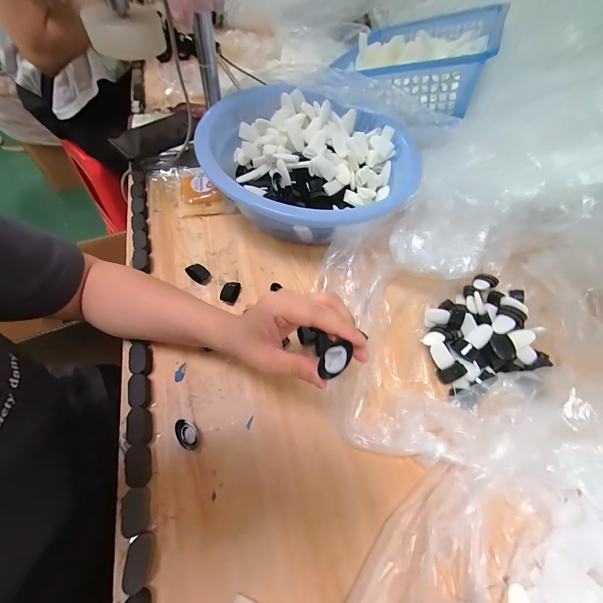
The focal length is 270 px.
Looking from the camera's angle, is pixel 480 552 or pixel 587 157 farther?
pixel 587 157

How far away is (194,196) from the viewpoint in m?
0.453

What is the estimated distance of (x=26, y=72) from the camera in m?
0.635

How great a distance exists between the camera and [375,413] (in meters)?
0.318

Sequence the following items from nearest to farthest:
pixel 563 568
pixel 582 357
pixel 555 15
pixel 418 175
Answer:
pixel 563 568
pixel 582 357
pixel 418 175
pixel 555 15

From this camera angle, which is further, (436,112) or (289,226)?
(436,112)

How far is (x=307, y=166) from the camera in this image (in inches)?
18.74

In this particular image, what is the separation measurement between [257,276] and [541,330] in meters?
0.403

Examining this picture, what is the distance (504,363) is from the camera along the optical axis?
0.372m

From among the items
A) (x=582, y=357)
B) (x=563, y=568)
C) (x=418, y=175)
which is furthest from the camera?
(x=418, y=175)

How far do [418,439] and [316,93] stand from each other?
586 millimetres

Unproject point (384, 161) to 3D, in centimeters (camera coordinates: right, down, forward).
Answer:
(14.8, -24.9, 48.5)

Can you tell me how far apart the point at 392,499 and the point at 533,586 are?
0.136 meters

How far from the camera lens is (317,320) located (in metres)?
0.205

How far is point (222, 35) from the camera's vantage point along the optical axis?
91.3cm

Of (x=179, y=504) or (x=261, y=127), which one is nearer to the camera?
(x=179, y=504)

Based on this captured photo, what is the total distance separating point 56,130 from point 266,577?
1131 mm

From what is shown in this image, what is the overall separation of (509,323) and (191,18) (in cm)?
57.8

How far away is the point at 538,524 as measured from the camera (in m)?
0.284

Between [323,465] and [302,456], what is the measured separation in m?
0.024

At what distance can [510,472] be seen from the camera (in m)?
0.274

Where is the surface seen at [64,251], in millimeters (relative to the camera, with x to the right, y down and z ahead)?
(-257, -54, 296)

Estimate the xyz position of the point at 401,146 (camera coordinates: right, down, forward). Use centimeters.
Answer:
(17.0, -26.3, 46.1)
